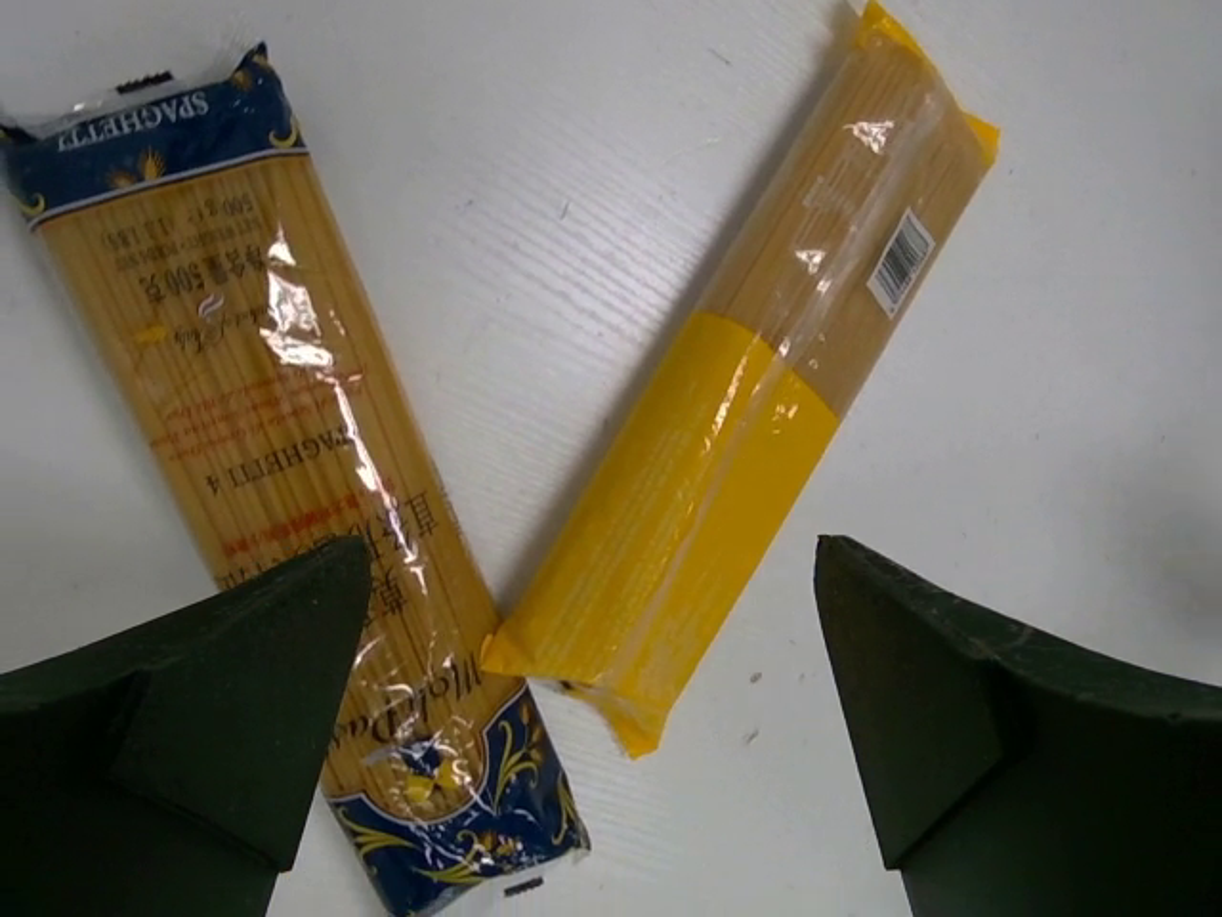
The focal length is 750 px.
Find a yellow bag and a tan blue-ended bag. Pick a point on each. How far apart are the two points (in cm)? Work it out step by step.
Yellow bag: at (745, 423), depth ≈ 27.6 cm
Tan blue-ended bag: at (289, 461), depth ≈ 22.1 cm
Offset across the image ≈ 14.6 cm
Depth offset = 27.6 - 22.1 = 5.5 cm
Straight-line distance = √(offset across the image² + depth offset²) = √(14.6² + 5.5²) = 15.6 cm
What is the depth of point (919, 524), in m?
0.348
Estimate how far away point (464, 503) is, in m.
0.271
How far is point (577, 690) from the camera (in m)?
0.274
